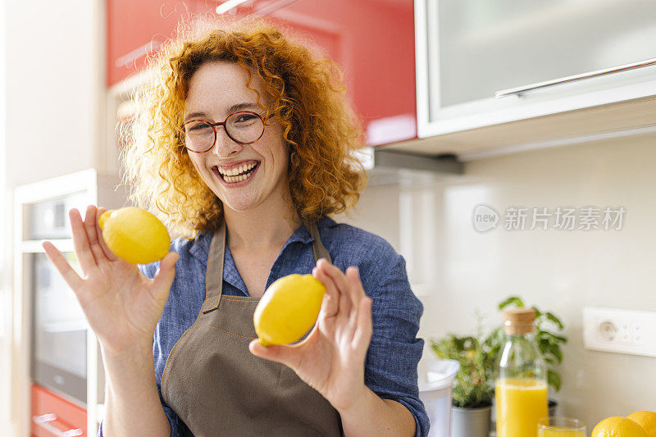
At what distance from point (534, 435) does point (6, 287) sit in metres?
2.06

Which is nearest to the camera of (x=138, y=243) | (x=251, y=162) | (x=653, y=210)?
(x=138, y=243)

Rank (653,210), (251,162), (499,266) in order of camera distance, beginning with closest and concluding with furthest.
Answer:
(251,162), (653,210), (499,266)

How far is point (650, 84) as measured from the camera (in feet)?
2.71

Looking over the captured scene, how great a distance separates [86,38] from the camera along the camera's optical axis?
233 cm

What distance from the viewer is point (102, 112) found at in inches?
91.1

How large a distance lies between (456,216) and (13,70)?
189 centimetres

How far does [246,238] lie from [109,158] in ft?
5.45

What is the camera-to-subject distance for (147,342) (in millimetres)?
801

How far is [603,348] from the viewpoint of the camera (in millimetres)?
1219

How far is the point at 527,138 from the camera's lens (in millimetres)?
1253

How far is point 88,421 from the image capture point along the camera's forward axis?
166 cm

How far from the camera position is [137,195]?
117 cm

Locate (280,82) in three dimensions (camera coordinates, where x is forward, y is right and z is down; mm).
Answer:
(936, -76, -220)

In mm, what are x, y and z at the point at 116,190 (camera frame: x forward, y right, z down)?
(1664, -606, -80)

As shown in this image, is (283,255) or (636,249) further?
(636,249)

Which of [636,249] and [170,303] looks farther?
[636,249]

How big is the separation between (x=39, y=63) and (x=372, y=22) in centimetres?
174

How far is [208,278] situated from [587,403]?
86 cm

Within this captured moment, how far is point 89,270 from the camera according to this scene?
778mm

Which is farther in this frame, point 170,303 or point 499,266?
point 499,266

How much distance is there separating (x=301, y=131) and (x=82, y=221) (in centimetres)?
38

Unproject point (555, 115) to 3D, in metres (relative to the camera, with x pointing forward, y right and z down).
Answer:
(0.95, 0.37, -0.17)
